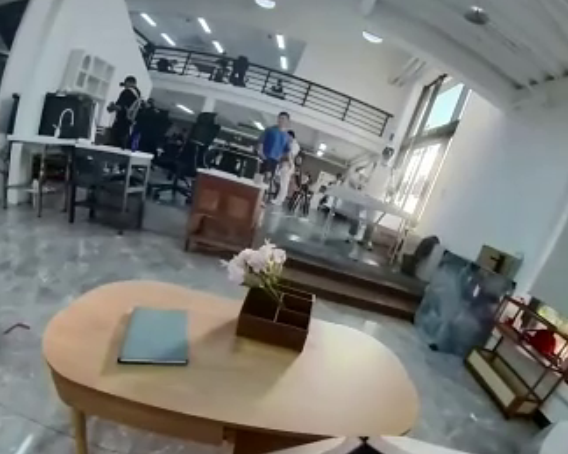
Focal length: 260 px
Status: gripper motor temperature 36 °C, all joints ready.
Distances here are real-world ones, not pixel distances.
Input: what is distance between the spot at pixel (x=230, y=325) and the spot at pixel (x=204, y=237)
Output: 2121 mm
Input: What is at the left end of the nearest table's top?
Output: A blue-grey book or notebook
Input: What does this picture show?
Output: A tilted view of a large, bright indoor workspace with a wooden table in front and people standing in the background.
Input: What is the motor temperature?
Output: 36 °C
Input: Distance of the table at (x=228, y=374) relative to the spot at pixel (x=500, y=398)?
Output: 1757 mm
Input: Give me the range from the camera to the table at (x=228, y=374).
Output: 537 mm
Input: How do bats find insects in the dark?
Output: Many bats make high-pitched calls and listen for the echoes that bounce off insects.
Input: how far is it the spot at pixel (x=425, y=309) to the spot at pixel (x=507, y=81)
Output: 2764 mm
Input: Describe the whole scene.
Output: A wooden table with rounded ends stands in the foreground on a shiny grey floor, holding a closed book and a dark divided box beside pale flowers. Behind it, a few people stand among desks and chairs in a bright, high-ceilinged room. There is a railed upper level at the back and tall windows on the right.
